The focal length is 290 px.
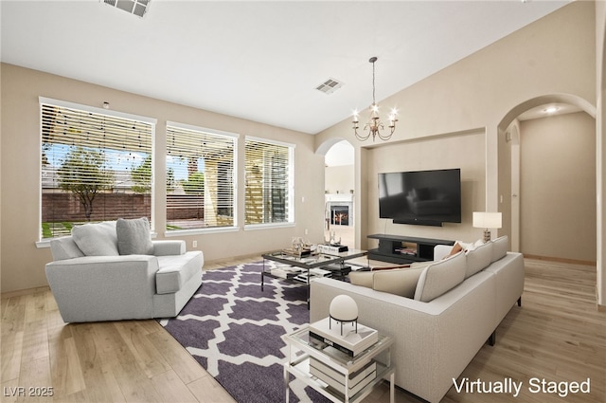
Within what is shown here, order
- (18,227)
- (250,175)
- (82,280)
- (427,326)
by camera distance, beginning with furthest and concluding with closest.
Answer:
(250,175)
(18,227)
(82,280)
(427,326)

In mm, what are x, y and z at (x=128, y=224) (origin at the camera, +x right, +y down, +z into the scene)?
(-1941, 252, 3186)

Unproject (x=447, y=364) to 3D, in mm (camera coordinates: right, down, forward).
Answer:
(736, 830, 1462)

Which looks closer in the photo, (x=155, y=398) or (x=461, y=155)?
(x=155, y=398)

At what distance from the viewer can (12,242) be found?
130 inches

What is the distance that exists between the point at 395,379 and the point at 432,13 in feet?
12.3

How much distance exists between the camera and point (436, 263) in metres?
1.73

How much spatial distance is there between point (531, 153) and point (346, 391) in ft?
21.0

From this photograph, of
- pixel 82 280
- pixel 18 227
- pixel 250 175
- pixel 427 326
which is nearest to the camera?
pixel 427 326

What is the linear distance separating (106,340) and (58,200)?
7.91 ft

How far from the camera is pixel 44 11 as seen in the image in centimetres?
267

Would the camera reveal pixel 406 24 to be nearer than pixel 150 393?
No

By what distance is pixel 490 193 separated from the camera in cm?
431

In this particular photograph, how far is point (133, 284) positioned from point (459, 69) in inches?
207

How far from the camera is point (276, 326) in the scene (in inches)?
99.3

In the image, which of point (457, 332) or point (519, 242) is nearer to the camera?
point (457, 332)

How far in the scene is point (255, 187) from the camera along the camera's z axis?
19.0ft

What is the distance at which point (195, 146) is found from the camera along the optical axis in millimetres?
4918

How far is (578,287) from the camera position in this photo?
370cm

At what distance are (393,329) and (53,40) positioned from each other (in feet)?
13.7

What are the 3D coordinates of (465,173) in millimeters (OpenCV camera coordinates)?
(2710, -474, 4785)

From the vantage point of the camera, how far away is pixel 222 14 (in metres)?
2.96

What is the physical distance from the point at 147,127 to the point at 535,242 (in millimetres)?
7258
